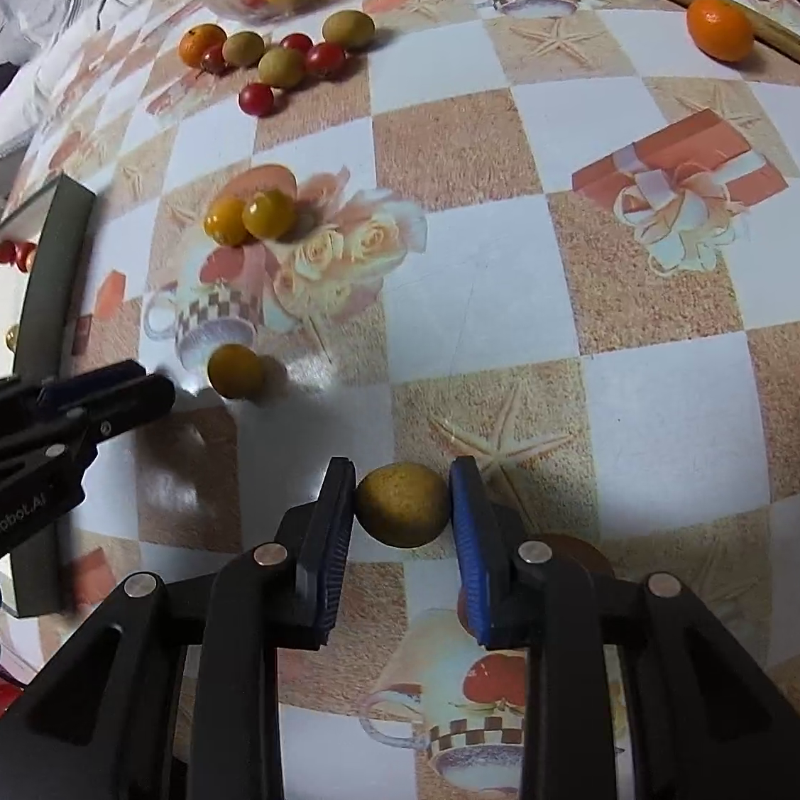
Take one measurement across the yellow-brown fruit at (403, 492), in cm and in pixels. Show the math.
True span ≈ 2.4 cm
Edges: (403, 461), (403, 549)
Span in pixels = 549 − 461 = 88 px
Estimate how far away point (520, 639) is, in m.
0.062
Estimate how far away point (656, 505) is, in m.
0.119
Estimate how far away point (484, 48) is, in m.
0.175
